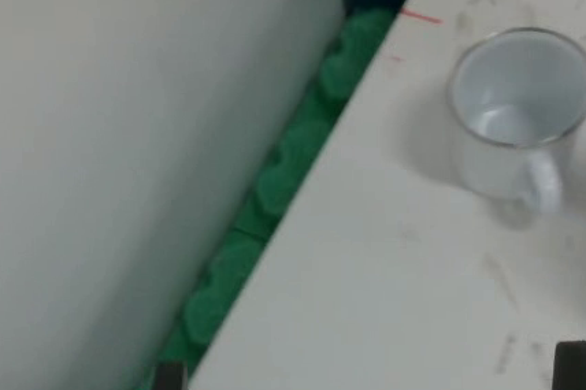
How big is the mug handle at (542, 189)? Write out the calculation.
Real span ≈ 3.6 cm
Edge pixels: (542, 152), (542, 212)
Apparent span = 212 - 152 = 60 px
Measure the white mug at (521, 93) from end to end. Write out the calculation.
Real span ≈ 10.6 cm
Edge pixels: (489, 194), (542, 29)
Apparent span = √((542 - 489)² + (194 - 29)²) = 173 px
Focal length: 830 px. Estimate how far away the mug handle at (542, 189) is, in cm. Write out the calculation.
Depth = focal length × real span / apparent span = 830 × 3.6 / 60 = 49.8 cm
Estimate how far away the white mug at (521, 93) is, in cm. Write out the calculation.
Depth = focal length × real span / apparent span = 830 × 10.6 / 173 = 50.9 cm
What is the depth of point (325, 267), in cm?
57.0
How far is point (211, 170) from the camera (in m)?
0.781
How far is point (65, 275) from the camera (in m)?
0.637
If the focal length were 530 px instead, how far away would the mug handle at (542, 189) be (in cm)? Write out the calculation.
Depth = focal length × real span / apparent span = 530 × 3.6 / 60 = 31.8 cm
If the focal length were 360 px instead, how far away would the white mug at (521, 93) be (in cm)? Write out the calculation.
Depth = focal length × real span / apparent span = 360 × 10.6 / 173 = 22.1 cm
